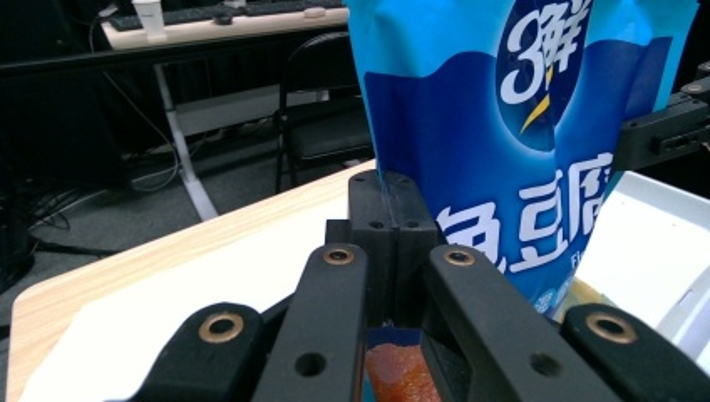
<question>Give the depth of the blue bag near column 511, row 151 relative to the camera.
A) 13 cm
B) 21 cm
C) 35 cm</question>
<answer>A</answer>
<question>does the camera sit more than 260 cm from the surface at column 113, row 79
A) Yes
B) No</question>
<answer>B</answer>
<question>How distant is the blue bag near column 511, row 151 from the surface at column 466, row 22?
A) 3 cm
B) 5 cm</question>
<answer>B</answer>
